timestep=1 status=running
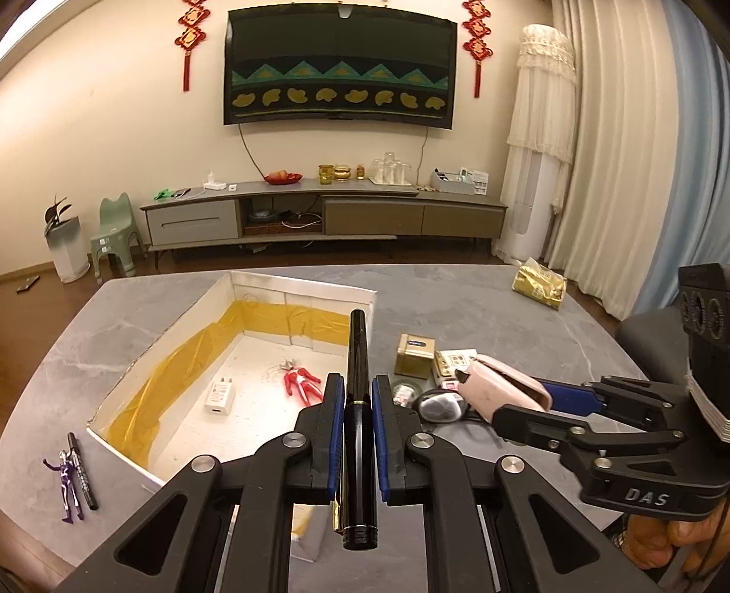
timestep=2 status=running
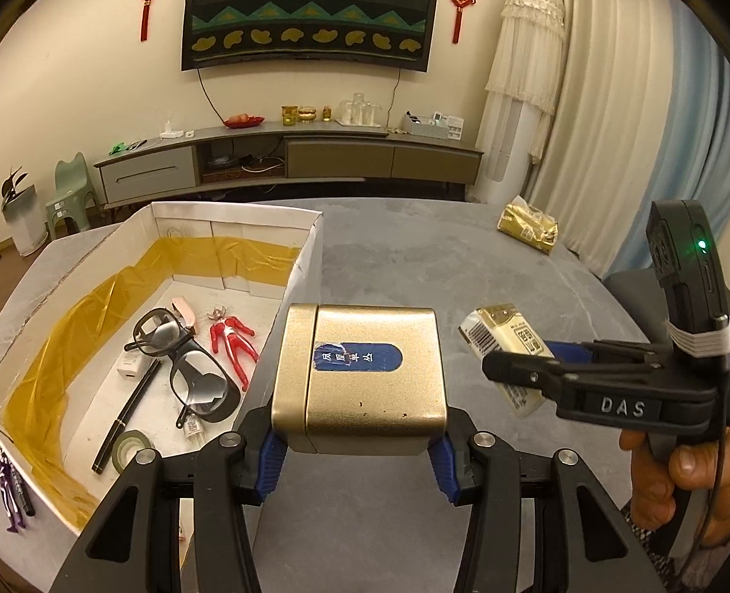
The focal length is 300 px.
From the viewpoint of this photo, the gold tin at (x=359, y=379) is 0.083 m away.
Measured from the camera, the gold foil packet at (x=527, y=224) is 0.553 m away.
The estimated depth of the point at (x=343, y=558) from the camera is 0.154 m.
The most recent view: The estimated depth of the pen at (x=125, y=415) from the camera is 0.197 m.
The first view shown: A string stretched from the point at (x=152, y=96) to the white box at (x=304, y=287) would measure 2.049 m.
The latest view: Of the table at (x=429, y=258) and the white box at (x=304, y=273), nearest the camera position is the white box.
